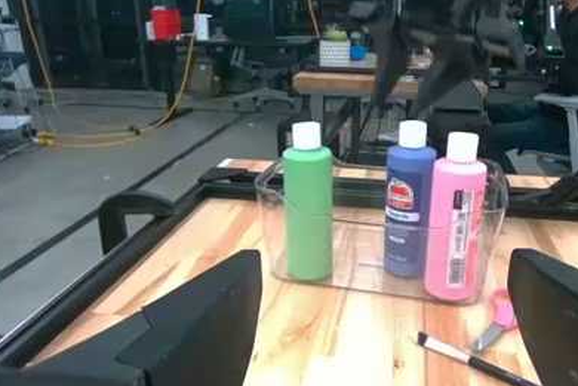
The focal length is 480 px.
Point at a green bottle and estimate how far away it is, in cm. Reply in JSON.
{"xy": [309, 159], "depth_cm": 46.0}
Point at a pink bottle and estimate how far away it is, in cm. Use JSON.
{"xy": [460, 172], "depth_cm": 43.3}
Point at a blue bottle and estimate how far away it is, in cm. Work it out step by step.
Position in the image: (411, 159)
Endpoints: (399, 275), (415, 121)
Apparent span = sqrt((415 - 399)^2 + (275 - 121)^2) = 155 px
Physical span: about 15.4 cm
Distance from the camera = focal length * physical span / apparent span = 480 * 15.4 / 155 = 47.7 cm
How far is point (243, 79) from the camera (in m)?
4.833
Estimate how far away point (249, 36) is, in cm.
390.5
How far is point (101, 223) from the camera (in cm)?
62.3
